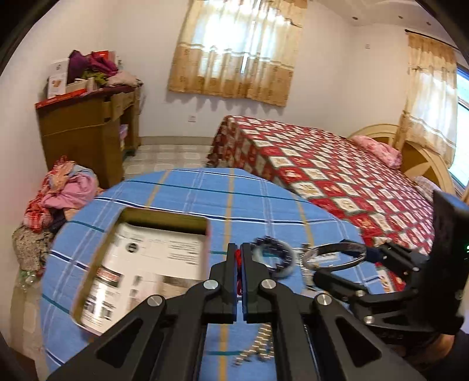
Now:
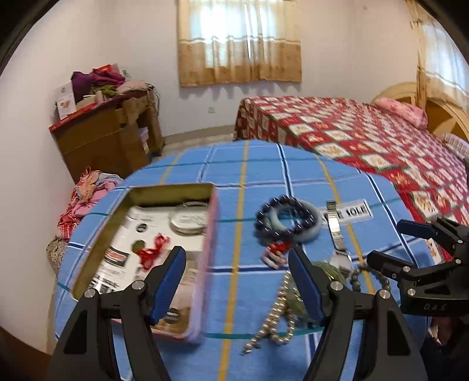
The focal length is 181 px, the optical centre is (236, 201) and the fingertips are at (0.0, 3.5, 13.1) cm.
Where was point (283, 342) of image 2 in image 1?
[269, 358]
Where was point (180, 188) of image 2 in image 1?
[174, 216]
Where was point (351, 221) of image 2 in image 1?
[321, 262]
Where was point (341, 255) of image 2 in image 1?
[311, 290]
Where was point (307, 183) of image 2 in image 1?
[285, 223]
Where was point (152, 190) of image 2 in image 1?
[146, 212]
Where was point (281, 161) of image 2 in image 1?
[264, 198]
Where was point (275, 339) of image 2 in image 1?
[263, 356]
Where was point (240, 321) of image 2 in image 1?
[233, 341]
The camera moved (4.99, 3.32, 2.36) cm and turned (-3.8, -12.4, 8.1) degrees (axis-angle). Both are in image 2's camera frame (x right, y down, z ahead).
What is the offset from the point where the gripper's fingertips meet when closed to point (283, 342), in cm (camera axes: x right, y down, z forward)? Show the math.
Match in image 1: (269, 358)
Lens distortion: too large to triangulate
Estimated depth ~ 12.0 cm
Right of the camera ~ 4.1 cm
Down from the camera ~ 12.4 cm
From the fingertips = (right, down, depth) - fingertips = (4.1, 12.4, 12.0) - (0.0, 3.5, 13.1) = (4.1, 8.9, -1.1) cm
Is that point where the fingertips would close? no
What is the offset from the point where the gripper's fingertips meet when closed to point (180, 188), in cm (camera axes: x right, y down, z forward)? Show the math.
Match in image 1: (174, 216)
Lens distortion: small
With the camera's turn undone = (174, 216) rotated by (3.8, 12.4, -8.1) degrees = (217, 209)
Parallax in x = 217 - 180 = 37 px
Pixels from centre = 217 - 236 = -19 px
Depth = (focal length * move right - pixels from centre * move ahead) / parallax = (181 * 4.99 - (-19) * 2.36) / 37 = (903.19 - (-44.84)) / 37 = 948.03 / 37 = 25.6 cm
Right of the camera ~ -8.3 cm
Down from the camera ~ -1.9 cm
From the fingertips = (right, down, depth) - fingertips = (-8.3, -1.9, 25.6) - (0.0, 3.5, 13.1) = (-8.3, -5.4, 12.5) cm
Is that point where the fingertips would close? no
